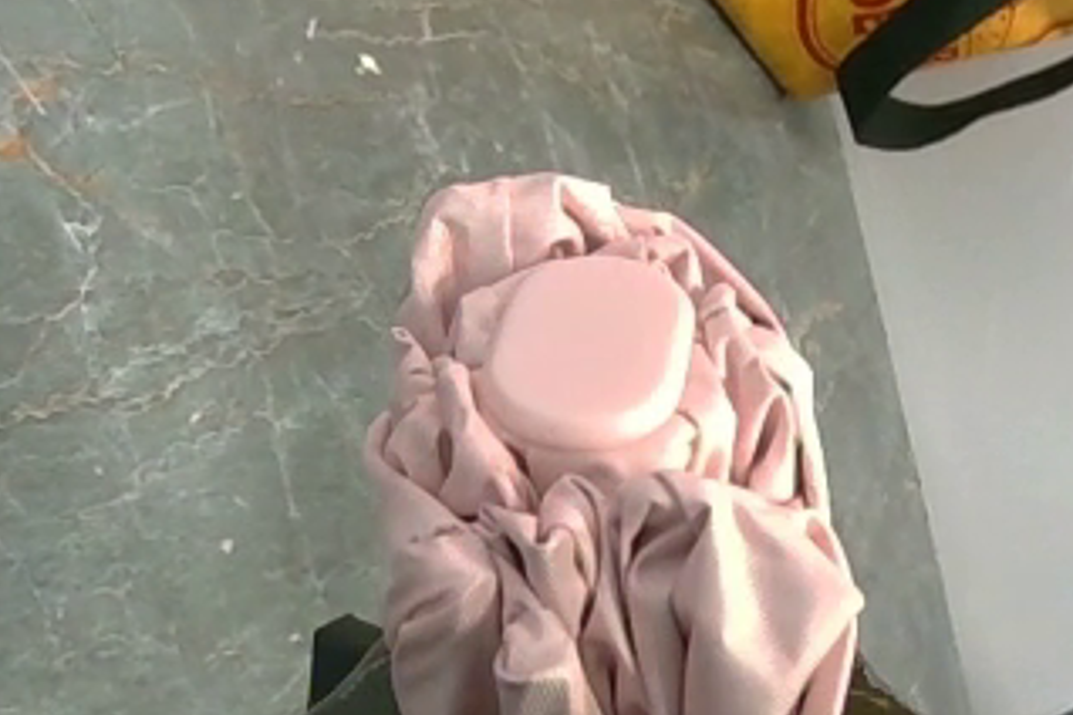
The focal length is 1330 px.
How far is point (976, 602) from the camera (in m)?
0.81
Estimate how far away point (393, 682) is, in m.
0.10
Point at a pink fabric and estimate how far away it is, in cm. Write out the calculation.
Pixel: (619, 628)
Edge pixels: (399, 704), (853, 660)
Size in the image = √((853 − 399)² + (704 − 660)²) = 456 px
True size ≈ 3.3 cm
Distance from the camera = focal length × true size / size in the image = 1330 × 3.3 / 456 = 9.6 cm
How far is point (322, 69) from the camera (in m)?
0.34
